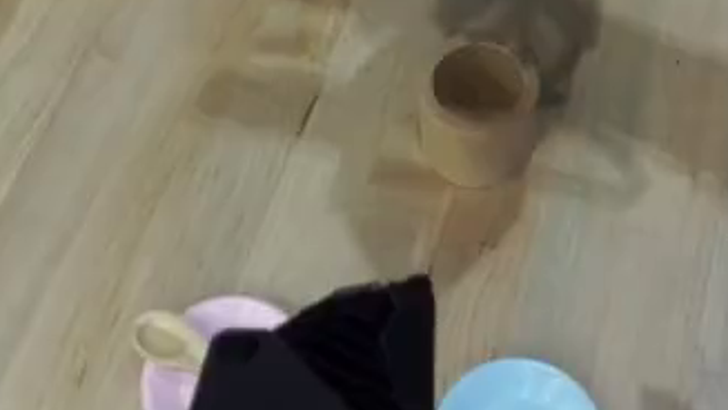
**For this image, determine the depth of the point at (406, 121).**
0.444 meters

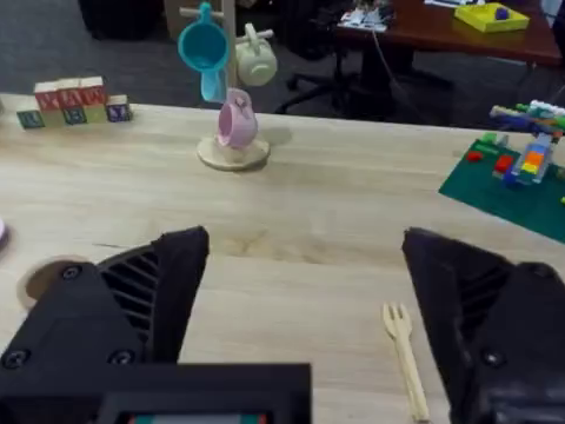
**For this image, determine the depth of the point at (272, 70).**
0.550 meters

